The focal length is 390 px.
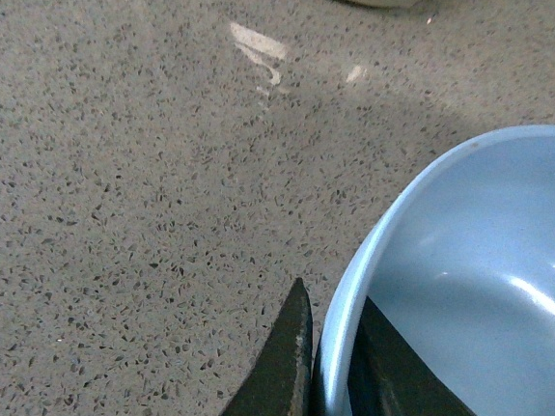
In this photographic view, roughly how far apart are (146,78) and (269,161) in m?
0.072

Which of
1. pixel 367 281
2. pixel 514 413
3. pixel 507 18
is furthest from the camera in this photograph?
pixel 507 18

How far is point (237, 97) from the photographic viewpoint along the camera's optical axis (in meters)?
0.182

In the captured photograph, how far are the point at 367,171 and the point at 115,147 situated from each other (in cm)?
11.2

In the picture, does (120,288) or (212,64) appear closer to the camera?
(120,288)

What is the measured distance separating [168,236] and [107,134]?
0.056m

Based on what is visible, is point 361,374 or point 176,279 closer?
point 361,374

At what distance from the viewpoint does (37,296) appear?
14.9cm

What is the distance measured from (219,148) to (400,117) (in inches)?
3.39

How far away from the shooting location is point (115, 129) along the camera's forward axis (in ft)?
0.570

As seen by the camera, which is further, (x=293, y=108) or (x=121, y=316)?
(x=293, y=108)

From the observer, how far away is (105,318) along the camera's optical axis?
5.79 inches

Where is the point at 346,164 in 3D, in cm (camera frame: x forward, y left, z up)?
(17.2, -3.1, 1.9)

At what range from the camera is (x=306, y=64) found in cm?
19.0

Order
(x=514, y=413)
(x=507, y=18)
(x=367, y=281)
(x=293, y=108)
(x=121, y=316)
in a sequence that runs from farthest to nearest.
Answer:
(x=507, y=18) → (x=293, y=108) → (x=121, y=316) → (x=514, y=413) → (x=367, y=281)

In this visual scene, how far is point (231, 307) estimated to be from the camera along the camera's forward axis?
150 mm

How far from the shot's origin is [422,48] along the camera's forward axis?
0.196 metres

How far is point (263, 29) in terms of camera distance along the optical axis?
19.6cm

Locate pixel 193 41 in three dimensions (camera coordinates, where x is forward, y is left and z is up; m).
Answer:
(0.192, 0.041, 0.082)

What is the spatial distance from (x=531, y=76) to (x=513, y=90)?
0.047ft

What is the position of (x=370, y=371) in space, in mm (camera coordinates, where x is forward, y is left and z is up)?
(72, -18, -31)

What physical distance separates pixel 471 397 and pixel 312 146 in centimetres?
11.4

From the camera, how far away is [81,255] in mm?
155
